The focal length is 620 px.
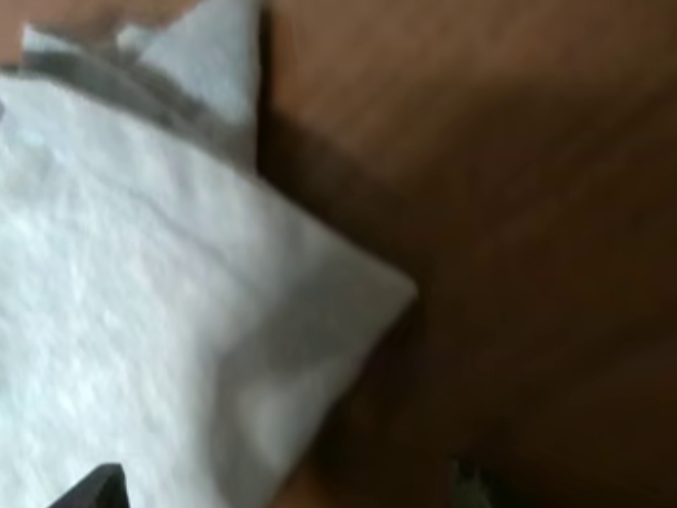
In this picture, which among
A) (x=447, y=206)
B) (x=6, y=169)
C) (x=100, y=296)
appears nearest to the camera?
(x=447, y=206)

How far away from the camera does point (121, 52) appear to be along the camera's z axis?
0.148 meters

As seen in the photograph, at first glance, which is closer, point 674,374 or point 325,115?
point 674,374

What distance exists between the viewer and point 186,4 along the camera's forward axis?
0.153 m

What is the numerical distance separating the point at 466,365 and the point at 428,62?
5.3 cm

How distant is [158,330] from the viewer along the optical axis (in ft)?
0.403

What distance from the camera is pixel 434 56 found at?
0.366 ft

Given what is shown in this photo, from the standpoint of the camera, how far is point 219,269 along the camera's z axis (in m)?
0.112

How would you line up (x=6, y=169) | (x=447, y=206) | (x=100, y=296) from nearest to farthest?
(x=447, y=206) → (x=100, y=296) → (x=6, y=169)

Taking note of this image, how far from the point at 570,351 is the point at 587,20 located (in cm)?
4.9

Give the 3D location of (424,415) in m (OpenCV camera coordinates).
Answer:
(0.014, 0.027, 0.103)

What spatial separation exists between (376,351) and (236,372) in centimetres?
2.5

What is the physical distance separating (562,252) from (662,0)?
0.037 m

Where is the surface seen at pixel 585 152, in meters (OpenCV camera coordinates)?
(0.036, -0.015, 0.095)

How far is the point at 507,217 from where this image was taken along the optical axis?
100 millimetres

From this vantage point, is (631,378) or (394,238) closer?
(631,378)

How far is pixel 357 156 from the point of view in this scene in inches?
4.63

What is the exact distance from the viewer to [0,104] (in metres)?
0.155

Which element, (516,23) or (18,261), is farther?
(18,261)

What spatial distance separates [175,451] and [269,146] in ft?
0.212

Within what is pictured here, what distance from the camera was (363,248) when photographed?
0.375 ft

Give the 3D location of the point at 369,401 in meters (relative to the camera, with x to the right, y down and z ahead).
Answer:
(0.005, 0.026, 0.109)
